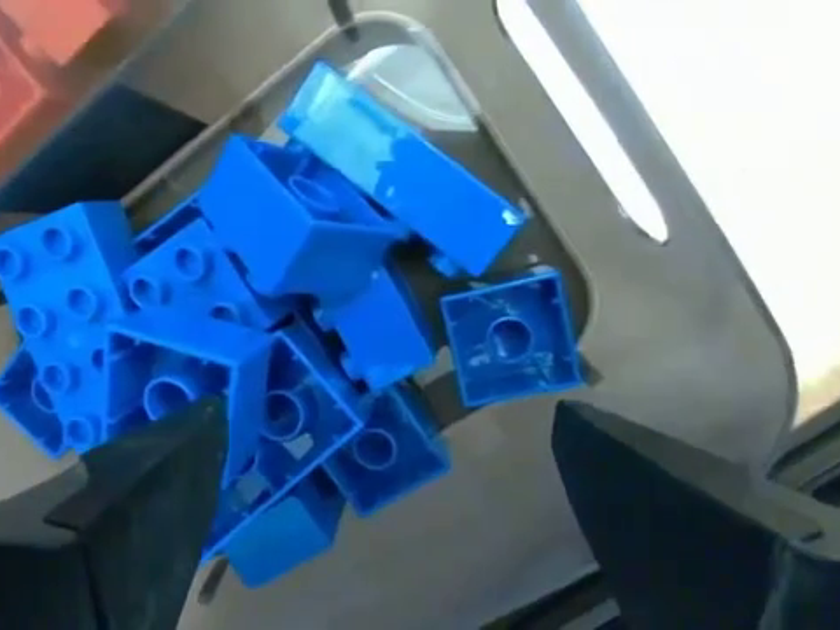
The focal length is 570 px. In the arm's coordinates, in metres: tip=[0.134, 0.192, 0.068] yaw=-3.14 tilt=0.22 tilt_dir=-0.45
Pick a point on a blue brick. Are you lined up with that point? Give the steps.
Blue brick: at (378, 322)
Going straight down, the gripper lands at: (417, 350)
Gap right in the picture ≈ -0.010 m
Gap up in the picture ≈ 0.007 m
Picture right, in the arm's axes = (cos(yaw), sin(yaw)) = (cos(-3.14), sin(-3.14)) = (-1.000, -0.002)
Picture up, in the arm's axes = (-sin(yaw), cos(yaw)) = (0.002, -1.000)
Move = gap right × picture right + gap up × picture up = -0.010 × (-1.000, -0.002) + 0.007 × (0.002, -1.000) = (0.010, -0.007) m
Goal = tip + move = (0.134, 0.192) + (0.010, -0.007) = (0.144, 0.185) m
Length of the move = √(0.010² + (-0.007)²) = 0.012 m
Lined up (within 0.02 m)? 0.012 < 0.02, so yes
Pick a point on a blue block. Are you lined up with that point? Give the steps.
Blue block: at (510, 331)
Going straight down, the gripper lands at: (417, 350)
Gap right in the picture ≈ 0.024 m
Gap up in the picture ≈ 0.004 m
Picture right, in the arm's axes = (cos(yaw), sin(yaw)) = (cos(-3.14), sin(-3.14)) = (-1.000, -0.002)
Picture up, in the arm's axes = (-sin(yaw), cos(yaw)) = (0.002, -1.000)
Move = gap right × picture right + gap up × picture up = 0.024 × (-1.000, -0.002) + 0.004 × (0.002, -1.000) = (-0.024, -0.004) m
Goal = tip + move = (0.134, 0.192) + (-0.024, -0.004) = (0.110, 0.188) m
Length of the move = √((-0.024)² + (-0.004)²) = 0.024 m
Lined up (within 0.02 m)? 0.024 ≥ 0.02, so no
